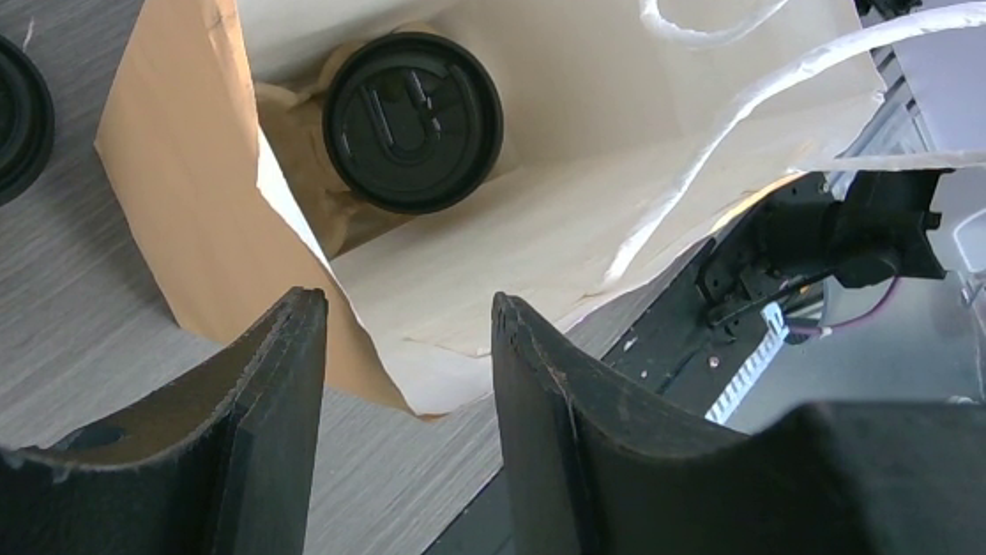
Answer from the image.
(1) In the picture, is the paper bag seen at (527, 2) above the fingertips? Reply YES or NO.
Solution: YES
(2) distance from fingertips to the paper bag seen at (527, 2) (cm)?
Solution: ~24.2 centimetres
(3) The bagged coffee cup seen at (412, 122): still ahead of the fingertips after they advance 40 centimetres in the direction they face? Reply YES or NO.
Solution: NO
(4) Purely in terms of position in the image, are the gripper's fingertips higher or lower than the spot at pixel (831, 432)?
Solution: higher
